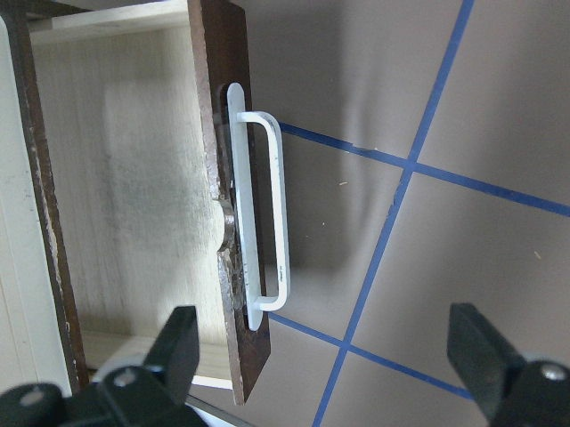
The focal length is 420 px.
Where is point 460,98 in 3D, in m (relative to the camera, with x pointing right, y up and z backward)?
(0.160, 0.108, -0.396)

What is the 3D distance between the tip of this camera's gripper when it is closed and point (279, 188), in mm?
171

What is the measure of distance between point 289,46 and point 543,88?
245mm

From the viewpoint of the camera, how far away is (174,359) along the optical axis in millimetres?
116

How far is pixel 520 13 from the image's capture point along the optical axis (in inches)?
14.22

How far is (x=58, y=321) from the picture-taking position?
1.143ft

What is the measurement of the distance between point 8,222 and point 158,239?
12.9 cm

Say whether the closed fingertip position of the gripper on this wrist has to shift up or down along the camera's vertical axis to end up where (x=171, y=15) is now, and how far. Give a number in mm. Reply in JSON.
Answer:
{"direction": "up", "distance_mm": 182}

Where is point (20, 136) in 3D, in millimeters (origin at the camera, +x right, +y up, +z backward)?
(-201, 56, -308)

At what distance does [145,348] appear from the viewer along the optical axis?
0.43m

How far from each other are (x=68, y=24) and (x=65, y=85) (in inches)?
2.99

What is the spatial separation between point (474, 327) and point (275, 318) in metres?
0.43

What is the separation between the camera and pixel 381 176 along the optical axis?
1.448 feet

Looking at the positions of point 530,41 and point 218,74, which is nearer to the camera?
point 218,74

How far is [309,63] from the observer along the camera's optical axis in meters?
0.43

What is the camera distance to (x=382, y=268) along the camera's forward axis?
470mm

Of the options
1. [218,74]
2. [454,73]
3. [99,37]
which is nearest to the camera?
[218,74]

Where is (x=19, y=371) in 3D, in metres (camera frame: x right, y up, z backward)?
(-0.213, -0.125, -0.324)

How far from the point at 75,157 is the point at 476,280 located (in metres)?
0.43

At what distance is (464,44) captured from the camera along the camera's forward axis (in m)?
0.38

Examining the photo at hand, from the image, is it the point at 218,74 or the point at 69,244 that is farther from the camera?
the point at 69,244

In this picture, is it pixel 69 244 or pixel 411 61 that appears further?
pixel 69 244

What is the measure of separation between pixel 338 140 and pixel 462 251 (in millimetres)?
174

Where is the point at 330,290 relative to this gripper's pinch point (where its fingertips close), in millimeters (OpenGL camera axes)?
(35, -55, -340)

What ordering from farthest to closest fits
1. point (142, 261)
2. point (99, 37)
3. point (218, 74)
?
point (142, 261) → point (99, 37) → point (218, 74)

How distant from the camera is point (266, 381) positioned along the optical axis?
1.871ft

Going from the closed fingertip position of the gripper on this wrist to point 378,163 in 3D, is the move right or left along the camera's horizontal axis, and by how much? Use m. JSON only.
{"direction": "right", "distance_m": 0.080}
